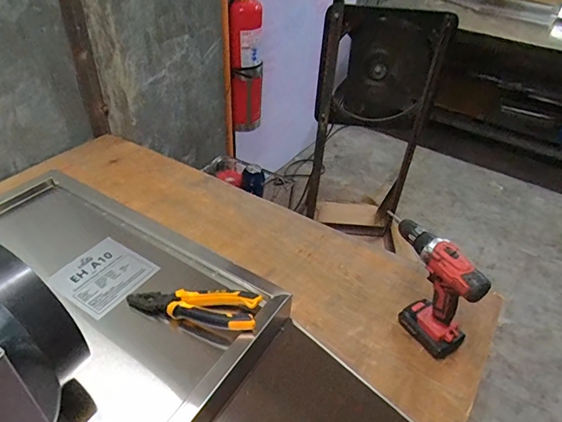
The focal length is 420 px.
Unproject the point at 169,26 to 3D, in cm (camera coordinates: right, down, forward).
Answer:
(-36.3, -59.9, 136.2)

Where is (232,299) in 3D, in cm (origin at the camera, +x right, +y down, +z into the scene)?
(-6.0, 11.0, 52.3)

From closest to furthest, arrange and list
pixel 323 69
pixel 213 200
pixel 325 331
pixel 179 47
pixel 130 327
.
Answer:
pixel 130 327 < pixel 325 331 < pixel 213 200 < pixel 179 47 < pixel 323 69

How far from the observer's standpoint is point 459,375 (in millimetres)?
755

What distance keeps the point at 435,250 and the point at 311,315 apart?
0.28 m

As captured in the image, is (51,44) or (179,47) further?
(179,47)

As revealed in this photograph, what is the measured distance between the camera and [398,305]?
0.86 meters

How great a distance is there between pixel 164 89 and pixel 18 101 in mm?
433

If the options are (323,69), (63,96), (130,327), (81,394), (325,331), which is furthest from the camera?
(323,69)

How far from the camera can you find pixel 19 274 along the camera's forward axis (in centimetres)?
34.1

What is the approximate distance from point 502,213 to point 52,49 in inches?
95.21

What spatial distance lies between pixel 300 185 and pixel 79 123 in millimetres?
1502

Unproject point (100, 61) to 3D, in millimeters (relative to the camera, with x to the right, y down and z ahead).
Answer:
(-551, -456, 1281)

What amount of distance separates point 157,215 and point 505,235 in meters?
1.99

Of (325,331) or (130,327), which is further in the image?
(325,331)

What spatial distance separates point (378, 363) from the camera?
2.521ft

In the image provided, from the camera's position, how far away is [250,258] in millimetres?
974

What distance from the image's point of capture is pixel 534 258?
217.2 cm

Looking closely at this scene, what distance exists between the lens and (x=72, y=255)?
2.451 feet

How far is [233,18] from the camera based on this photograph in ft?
5.79

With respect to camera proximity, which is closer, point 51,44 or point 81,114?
point 51,44

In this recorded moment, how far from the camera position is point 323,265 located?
95.6 centimetres

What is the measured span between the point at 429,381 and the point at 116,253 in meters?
0.57
